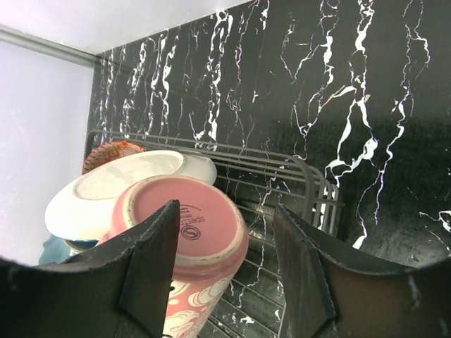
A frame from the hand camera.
To grasp the white plate located at column 79, row 211, the jaws have to slide left.
To grasp the dish rack located at column 258, row 179, the jaws have to slide right.
Straight-line range from the fingertips to the pink mug located at column 213, row 241: 0.021 m.
The scene depth at the white plate located at column 79, row 211 is 0.267 m.
